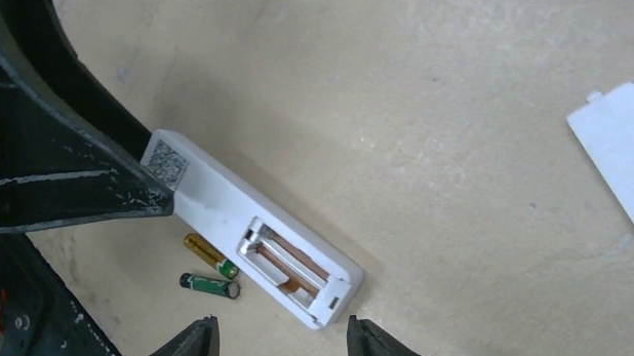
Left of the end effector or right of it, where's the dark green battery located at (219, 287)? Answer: Left
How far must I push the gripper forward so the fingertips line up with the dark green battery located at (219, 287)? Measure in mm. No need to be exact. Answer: 79 millimeters
